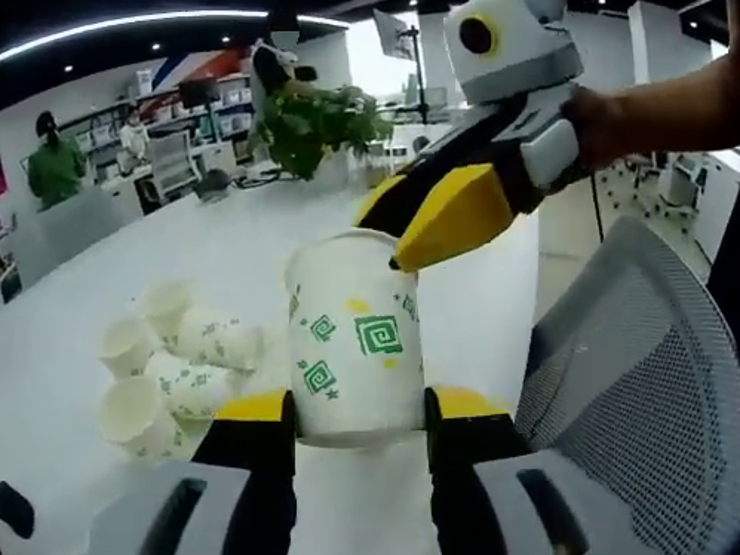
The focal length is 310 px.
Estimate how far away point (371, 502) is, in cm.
18.3
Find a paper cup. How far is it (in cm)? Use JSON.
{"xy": [356, 370], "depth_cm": 9.8}
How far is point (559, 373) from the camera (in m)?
0.26
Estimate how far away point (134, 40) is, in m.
3.30
